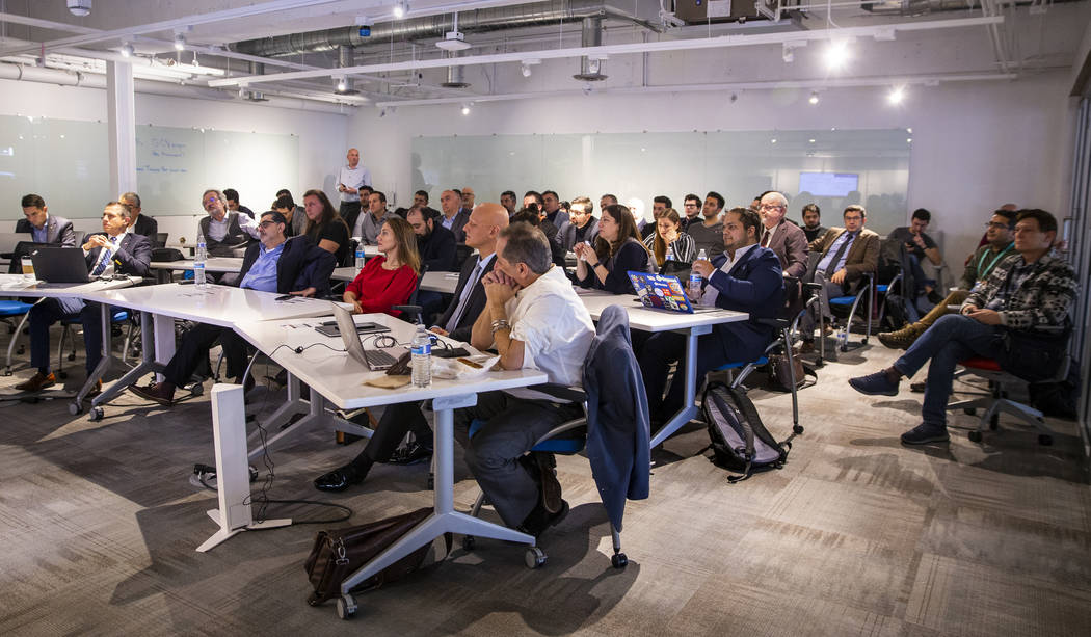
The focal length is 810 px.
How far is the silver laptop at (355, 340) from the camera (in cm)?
327.1
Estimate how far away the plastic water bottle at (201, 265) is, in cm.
557.8
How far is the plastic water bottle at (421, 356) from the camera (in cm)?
278.1
